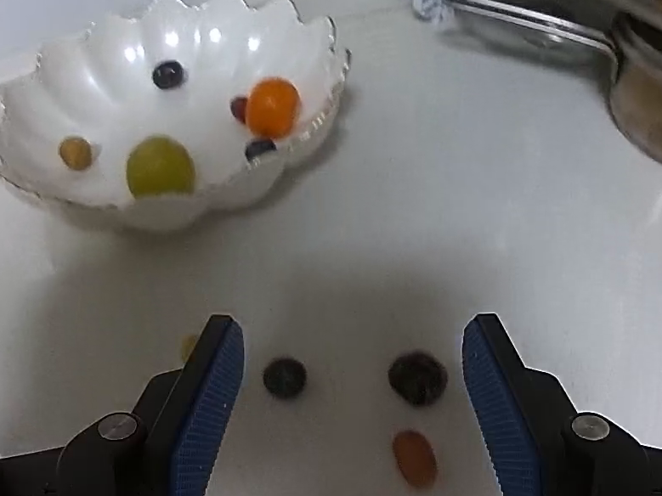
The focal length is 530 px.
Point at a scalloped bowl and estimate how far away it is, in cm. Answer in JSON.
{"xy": [92, 89], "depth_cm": 43.4}
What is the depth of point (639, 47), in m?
0.356
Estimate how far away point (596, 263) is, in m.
0.319
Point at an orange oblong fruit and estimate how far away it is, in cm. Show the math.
Pixel: (271, 104)
Opposite edges: (264, 136), (279, 77)
Size in pixels = sqrt((279 - 264)^2 + (136 - 77)^2) = 61 px
True size ≈ 4.5 cm
Depth = focal length * true size / size in pixels = 530 * 4.5 / 61 = 39.1 cm
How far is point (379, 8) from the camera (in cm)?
58.6
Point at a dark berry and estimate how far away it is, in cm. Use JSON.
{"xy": [418, 377], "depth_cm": 24.3}
